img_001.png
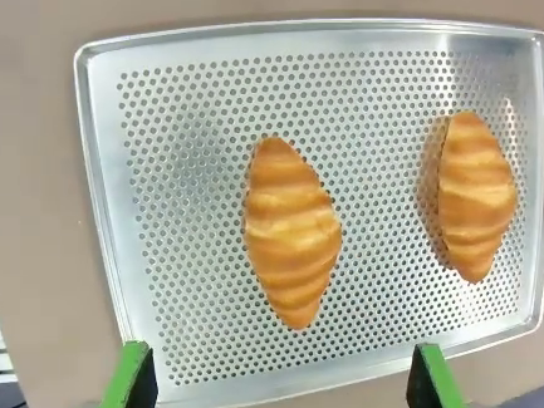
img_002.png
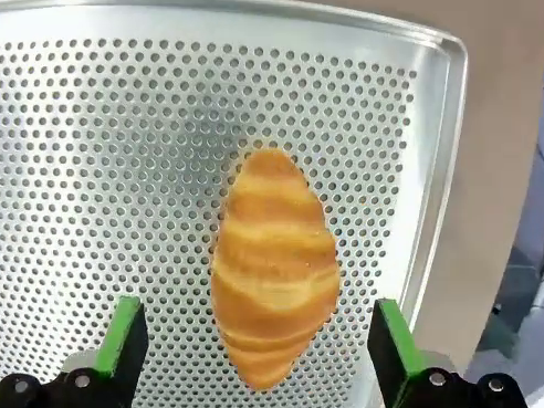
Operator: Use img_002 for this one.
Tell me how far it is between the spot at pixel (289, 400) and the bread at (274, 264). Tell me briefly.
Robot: Somewhere around 14.6 cm.
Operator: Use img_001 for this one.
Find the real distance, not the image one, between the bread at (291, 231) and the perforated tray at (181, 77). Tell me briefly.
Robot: 13.6 cm or so.
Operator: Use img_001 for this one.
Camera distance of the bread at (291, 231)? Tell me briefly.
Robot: Close to 30.6 cm.
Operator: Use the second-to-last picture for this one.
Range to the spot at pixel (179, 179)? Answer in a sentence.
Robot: It's about 33.1 cm away.
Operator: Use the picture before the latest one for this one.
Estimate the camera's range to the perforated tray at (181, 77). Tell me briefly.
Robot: Roughly 31.6 cm from the viewpoint.
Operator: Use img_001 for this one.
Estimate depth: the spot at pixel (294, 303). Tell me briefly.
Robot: Approximately 32.7 cm.
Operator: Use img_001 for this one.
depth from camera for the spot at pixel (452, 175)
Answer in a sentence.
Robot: It's 33.6 cm away.
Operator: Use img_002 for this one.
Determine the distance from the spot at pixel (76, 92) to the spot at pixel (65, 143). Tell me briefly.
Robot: Best guess: 2.8 cm.
